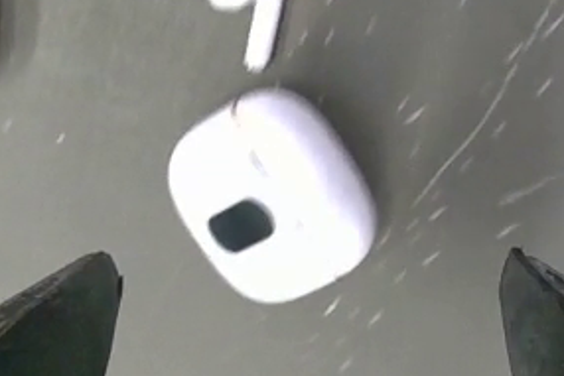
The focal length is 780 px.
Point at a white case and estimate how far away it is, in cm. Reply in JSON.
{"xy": [273, 195], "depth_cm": 19.1}
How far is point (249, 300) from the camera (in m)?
0.231
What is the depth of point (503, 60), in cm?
19.2
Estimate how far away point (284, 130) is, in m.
0.190
